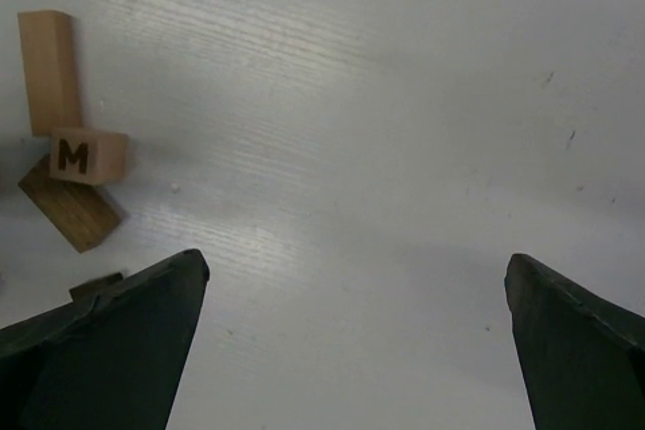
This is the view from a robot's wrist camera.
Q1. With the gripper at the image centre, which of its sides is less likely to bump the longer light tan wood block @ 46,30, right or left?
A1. right

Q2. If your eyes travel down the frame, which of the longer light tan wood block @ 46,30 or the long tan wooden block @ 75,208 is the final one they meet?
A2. the long tan wooden block

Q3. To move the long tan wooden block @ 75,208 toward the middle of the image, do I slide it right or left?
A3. right

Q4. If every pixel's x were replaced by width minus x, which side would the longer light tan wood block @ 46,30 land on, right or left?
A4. right

